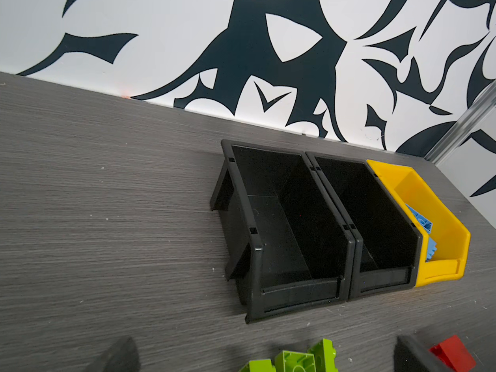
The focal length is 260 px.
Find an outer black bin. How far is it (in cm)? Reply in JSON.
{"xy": [291, 245], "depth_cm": 35.1}
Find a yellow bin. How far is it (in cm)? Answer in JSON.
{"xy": [409, 189], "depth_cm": 46.2}
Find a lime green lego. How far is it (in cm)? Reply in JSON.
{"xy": [322, 350], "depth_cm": 24.1}
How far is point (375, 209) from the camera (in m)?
0.38
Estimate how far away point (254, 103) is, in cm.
56.2
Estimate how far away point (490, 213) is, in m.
0.75
